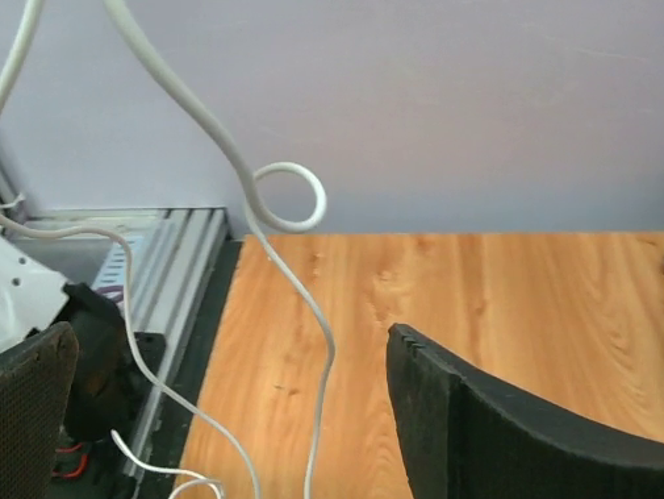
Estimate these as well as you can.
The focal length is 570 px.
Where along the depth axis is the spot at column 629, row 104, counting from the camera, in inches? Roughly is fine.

approximately 23 in

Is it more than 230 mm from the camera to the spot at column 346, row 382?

yes

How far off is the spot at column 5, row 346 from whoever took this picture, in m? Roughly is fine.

approximately 0.36 m

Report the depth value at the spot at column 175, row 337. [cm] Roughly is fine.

approximately 57 cm

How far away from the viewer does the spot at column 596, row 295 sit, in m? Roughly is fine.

approximately 0.57 m

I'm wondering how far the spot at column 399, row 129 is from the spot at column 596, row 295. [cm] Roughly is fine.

approximately 25 cm

